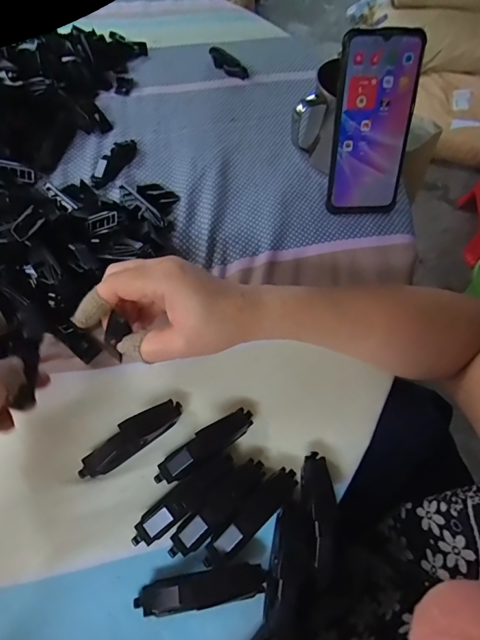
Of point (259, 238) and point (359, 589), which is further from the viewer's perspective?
point (259, 238)

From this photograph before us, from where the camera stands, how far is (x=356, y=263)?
398 millimetres

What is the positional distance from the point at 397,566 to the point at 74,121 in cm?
56.6

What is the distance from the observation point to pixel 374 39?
35.9 cm

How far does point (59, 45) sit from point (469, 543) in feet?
2.250

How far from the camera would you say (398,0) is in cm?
190.7

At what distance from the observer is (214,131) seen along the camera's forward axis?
49.9 centimetres

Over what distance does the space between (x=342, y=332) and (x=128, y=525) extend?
0.227 meters

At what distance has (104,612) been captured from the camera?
24.5 centimetres

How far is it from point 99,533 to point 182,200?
0.316 m

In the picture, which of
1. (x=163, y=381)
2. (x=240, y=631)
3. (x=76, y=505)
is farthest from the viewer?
(x=163, y=381)

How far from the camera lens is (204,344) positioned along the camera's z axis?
26.3 cm

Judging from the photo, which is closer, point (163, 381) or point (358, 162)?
point (163, 381)

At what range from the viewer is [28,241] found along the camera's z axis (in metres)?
0.345

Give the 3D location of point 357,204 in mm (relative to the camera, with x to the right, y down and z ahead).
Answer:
(127, -126, 432)

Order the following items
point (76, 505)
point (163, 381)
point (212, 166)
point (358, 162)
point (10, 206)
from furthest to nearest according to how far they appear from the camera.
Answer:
point (212, 166) > point (358, 162) > point (10, 206) > point (163, 381) > point (76, 505)

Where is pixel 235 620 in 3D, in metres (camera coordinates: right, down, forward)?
(-0.003, 0.186, 0.245)

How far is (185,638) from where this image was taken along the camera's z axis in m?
0.241

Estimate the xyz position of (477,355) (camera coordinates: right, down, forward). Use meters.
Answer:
(0.182, 0.027, 0.304)

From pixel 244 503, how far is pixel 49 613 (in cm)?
13.3

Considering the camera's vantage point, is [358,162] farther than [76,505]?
Yes

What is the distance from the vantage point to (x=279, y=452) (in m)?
0.302

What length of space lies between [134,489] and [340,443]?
0.156m
